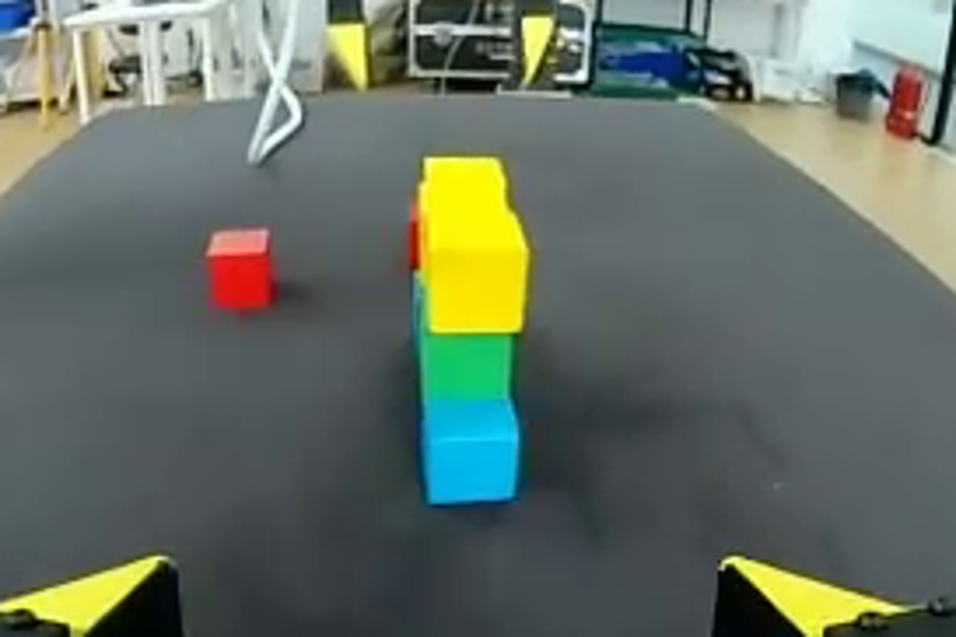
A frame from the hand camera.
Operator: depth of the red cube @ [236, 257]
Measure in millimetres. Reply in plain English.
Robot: From the look of it, the red cube @ [236, 257] is 353 millimeters from the camera.
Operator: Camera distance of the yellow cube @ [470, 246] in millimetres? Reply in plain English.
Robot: The depth at the yellow cube @ [470, 246] is 221 millimeters.
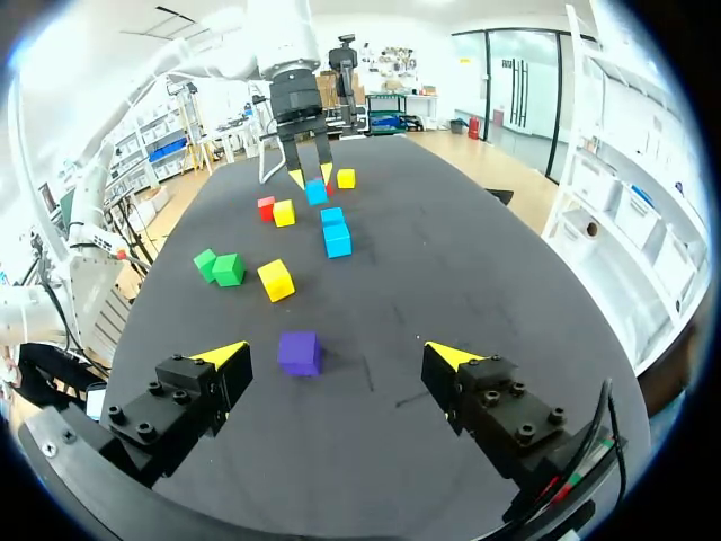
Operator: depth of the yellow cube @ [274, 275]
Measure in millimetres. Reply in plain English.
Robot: From the look of it, the yellow cube @ [274, 275] is 248 millimeters from the camera.
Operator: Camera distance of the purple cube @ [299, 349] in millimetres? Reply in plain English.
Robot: The depth at the purple cube @ [299, 349] is 181 millimeters.
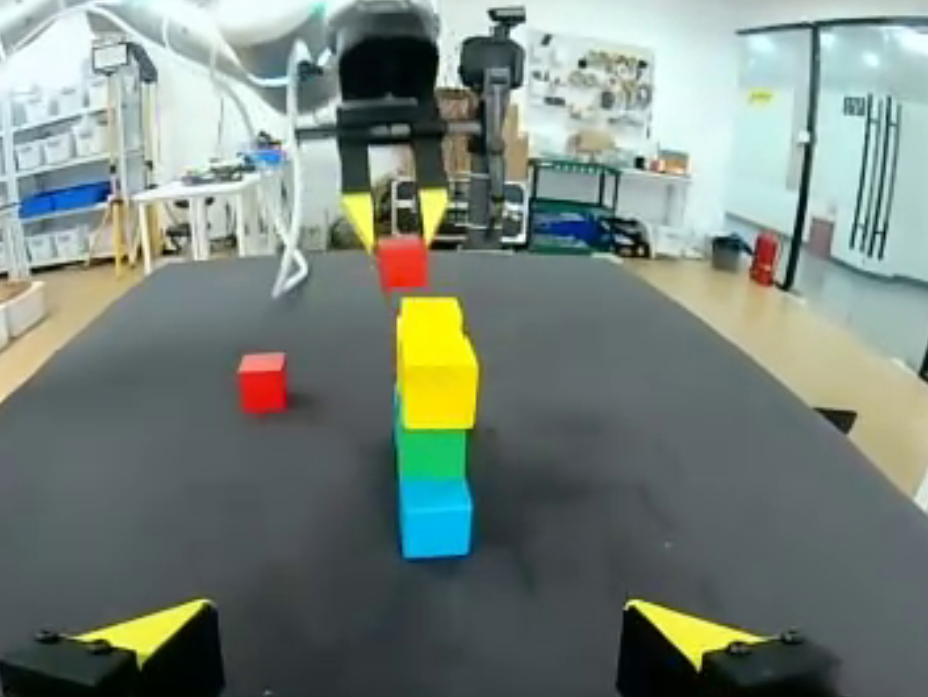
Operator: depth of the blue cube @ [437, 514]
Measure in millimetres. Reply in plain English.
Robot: From the look of it, the blue cube @ [437, 514] is 237 millimeters from the camera.
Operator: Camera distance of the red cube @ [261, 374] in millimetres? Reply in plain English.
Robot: The depth at the red cube @ [261, 374] is 352 millimeters.
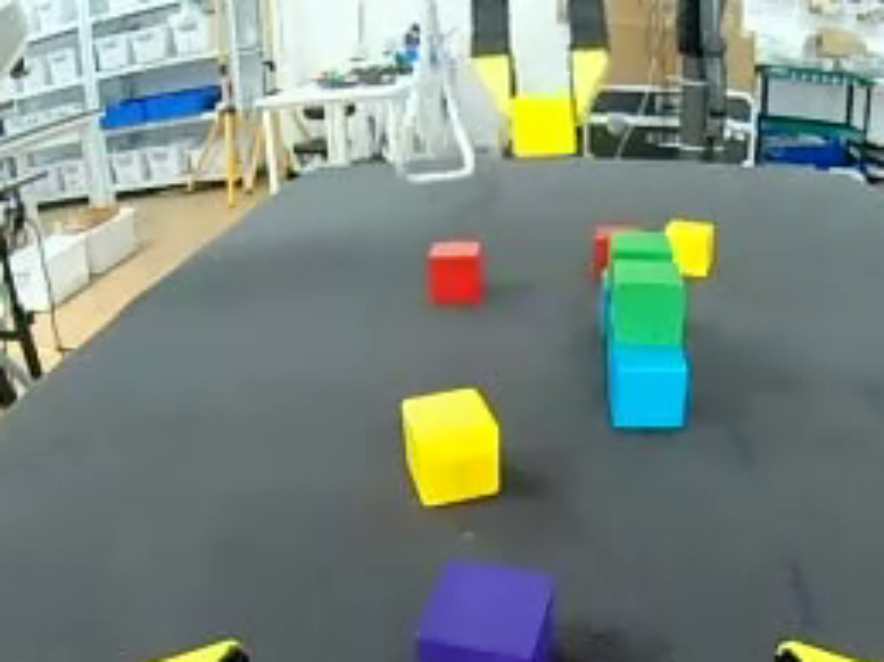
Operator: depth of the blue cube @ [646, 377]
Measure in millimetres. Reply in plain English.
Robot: From the look of it, the blue cube @ [646, 377] is 299 millimeters from the camera.
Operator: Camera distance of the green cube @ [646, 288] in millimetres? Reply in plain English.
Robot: The depth at the green cube @ [646, 288] is 300 millimeters.
